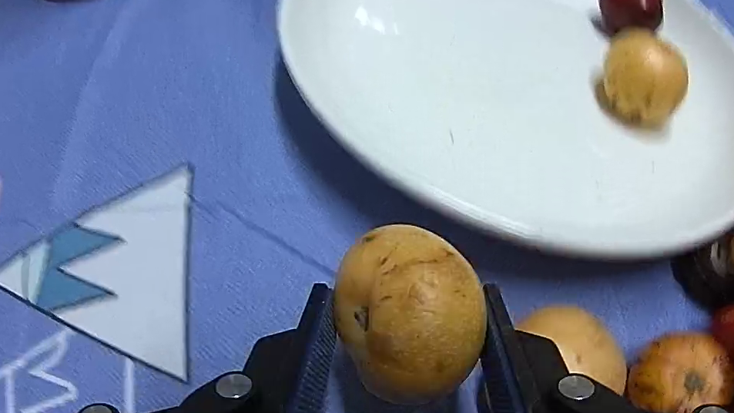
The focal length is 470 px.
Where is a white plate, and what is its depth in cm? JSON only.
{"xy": [443, 85], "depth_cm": 21.8}
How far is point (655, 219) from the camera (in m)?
0.175
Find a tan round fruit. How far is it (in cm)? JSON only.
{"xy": [410, 312], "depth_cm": 9.6}
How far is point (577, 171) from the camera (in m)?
0.194
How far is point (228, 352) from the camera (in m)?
0.147
